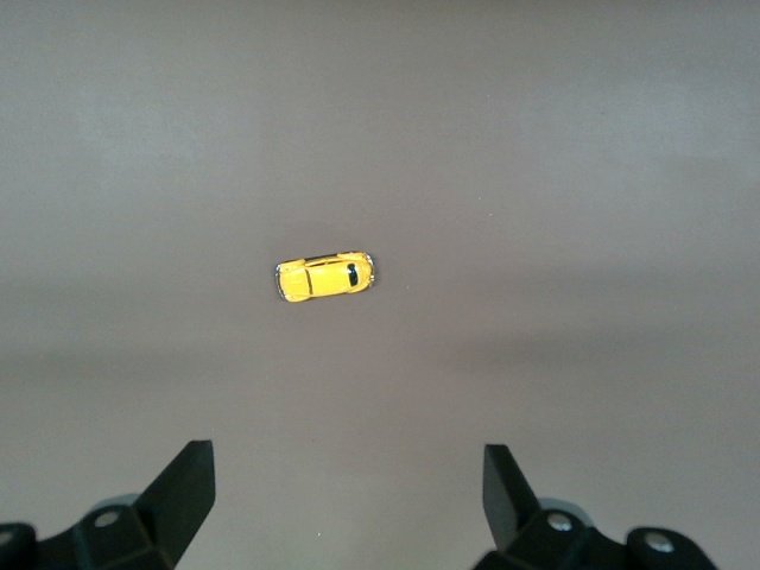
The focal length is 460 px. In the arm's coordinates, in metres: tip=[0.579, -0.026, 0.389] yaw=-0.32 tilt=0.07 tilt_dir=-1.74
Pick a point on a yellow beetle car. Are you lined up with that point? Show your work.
Yellow beetle car: at (347, 272)
Where the gripper would land: (366, 279)
Error right in the picture ≈ -0.021 m
Error up in the picture ≈ 0.010 m
Picture right, in the arm's axes = (cos(yaw), sin(yaw)) = (cos(-0.32), sin(-0.32)) = (0.949, -0.315)
Picture up, in the arm's axes = (-sin(yaw), cos(yaw)) = (0.315, 0.949)
Move = error right × picture right + error up × picture up = -0.021 × (0.949, -0.315) + 0.010 × (0.315, 0.949) = (-0.017, 0.016) m
Goal = tip + move = (0.579, -0.026) + (-0.017, 0.016) = (0.562, -0.010) m
Distance to move = √((-0.017)² + 0.016²) = 0.023 m
Lined up (within 0.02 m)? 0.023 ≥ 0.02, so no
